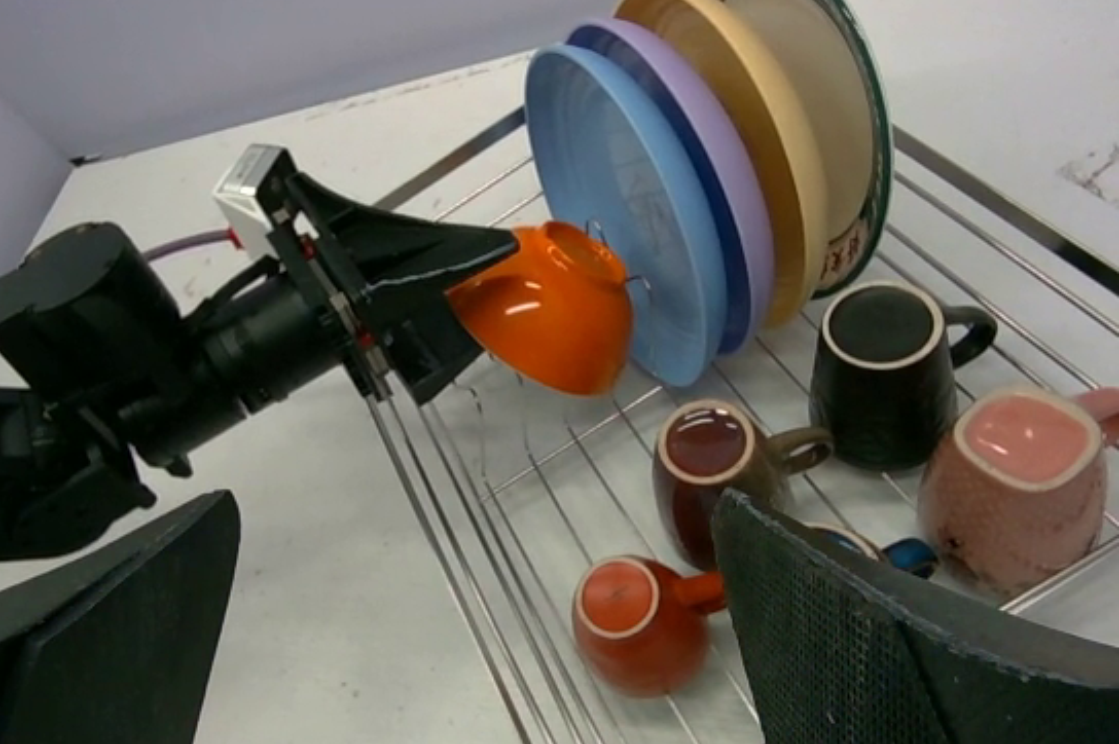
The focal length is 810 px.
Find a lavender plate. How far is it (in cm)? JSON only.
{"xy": [710, 138], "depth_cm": 35.1}
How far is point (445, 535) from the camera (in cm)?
51.2
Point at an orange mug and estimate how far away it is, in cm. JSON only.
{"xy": [636, 617], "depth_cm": 35.6}
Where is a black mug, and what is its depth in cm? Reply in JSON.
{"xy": [883, 399], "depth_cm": 36.3}
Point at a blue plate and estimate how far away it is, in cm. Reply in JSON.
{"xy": [618, 175], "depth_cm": 48.0}
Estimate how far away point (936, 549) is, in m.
0.362
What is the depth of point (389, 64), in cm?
85.2
